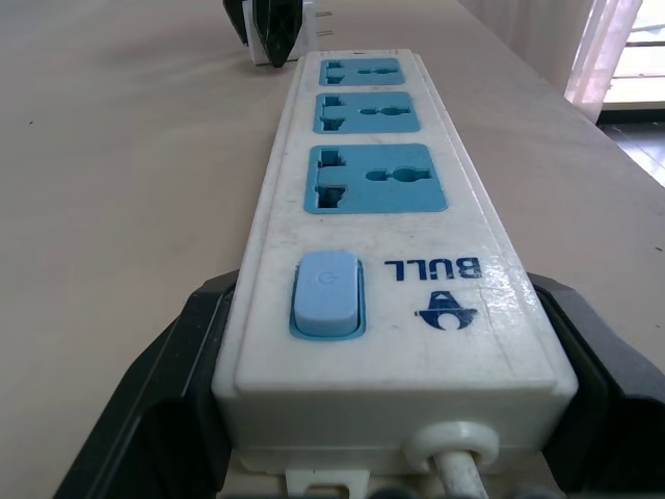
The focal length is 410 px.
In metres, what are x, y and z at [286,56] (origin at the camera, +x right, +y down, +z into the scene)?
(-0.029, -0.123, 0.257)

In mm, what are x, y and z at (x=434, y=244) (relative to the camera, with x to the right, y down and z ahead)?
(20, -1, 82)

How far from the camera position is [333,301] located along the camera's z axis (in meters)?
0.068

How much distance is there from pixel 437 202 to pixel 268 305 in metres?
0.046

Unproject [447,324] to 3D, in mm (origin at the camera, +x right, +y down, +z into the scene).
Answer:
(19, 12, 68)

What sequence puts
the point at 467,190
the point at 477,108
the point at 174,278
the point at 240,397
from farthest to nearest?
the point at 477,108, the point at 174,278, the point at 467,190, the point at 240,397

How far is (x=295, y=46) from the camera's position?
269 mm

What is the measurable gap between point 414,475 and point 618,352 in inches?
1.59

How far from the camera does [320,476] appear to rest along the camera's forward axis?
0.075m

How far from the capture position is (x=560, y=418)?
0.064 meters

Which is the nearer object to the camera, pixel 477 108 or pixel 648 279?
pixel 648 279

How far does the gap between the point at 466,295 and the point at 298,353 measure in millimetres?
31

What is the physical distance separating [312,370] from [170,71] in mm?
277

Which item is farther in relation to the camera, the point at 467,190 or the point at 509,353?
the point at 467,190

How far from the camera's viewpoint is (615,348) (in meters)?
0.063

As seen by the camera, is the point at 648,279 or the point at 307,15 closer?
the point at 648,279

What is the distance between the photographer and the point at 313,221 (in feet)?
0.294

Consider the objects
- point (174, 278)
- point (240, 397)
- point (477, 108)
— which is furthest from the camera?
point (477, 108)

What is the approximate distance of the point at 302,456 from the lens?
2.81 inches

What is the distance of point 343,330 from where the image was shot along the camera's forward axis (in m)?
0.067

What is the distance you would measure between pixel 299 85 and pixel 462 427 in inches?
5.37

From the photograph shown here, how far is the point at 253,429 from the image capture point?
65mm

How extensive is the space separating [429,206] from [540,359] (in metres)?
0.041
